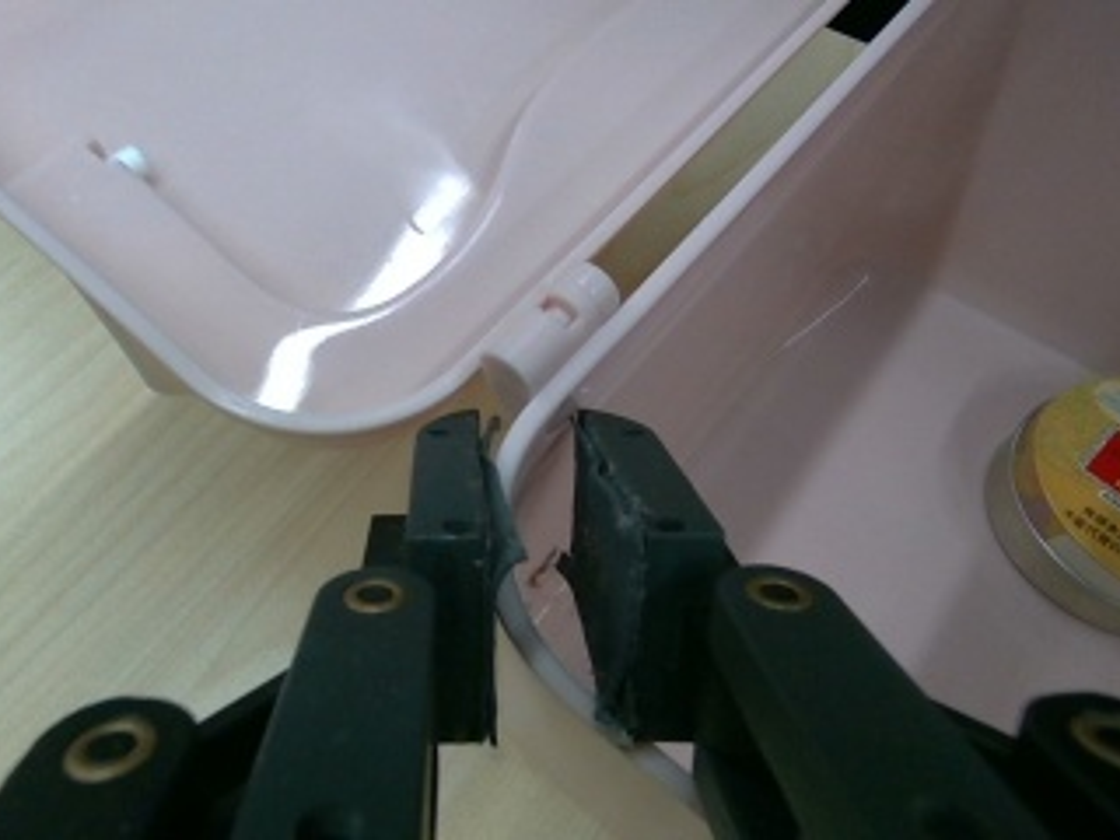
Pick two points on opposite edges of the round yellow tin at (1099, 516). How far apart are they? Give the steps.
True span: about 6.7 cm
Opposite edges: (1099, 379), (1099, 624)
Apparent span = 624 - 379 = 245 px
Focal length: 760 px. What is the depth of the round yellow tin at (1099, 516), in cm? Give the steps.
Distance from the camera = focal length * true span / apparent span = 760 * 6.7 / 245 = 20.8 cm
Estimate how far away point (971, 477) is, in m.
0.23
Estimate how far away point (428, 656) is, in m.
0.06
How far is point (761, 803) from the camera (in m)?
0.06
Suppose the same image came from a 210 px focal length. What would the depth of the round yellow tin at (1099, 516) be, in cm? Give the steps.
Distance from the camera = focal length * true span / apparent span = 210 * 6.7 / 245 = 5.7 cm
